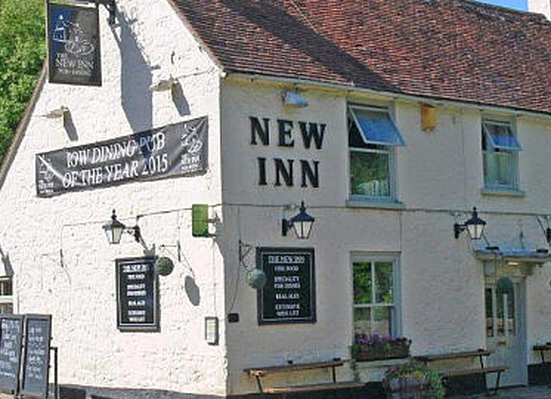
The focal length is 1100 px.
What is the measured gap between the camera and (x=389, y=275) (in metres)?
19.8

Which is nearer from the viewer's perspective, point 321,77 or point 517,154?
point 321,77

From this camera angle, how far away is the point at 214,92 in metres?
17.8

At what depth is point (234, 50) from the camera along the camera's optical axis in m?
18.3

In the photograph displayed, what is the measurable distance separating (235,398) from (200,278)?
2.00m

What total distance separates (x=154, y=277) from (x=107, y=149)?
283 cm

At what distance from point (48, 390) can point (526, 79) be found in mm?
12034

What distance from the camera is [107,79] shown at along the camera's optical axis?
20368 millimetres

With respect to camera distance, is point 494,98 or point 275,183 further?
point 494,98

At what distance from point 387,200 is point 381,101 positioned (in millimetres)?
1818

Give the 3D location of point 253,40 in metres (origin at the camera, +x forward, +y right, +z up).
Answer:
(18.97, -0.38, 2.74)

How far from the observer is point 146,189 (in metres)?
19.3

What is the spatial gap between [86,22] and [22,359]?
20.4ft

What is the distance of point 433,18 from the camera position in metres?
24.3

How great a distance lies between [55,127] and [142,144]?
3.42m

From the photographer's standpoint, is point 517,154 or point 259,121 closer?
point 259,121

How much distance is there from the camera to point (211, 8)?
19.3 metres

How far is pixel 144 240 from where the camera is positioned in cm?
1930

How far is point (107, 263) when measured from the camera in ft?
66.6

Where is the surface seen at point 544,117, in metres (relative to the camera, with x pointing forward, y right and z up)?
(22.80, 5.62, 1.71)

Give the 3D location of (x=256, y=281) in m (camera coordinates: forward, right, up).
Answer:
(17.14, -0.30, -1.27)
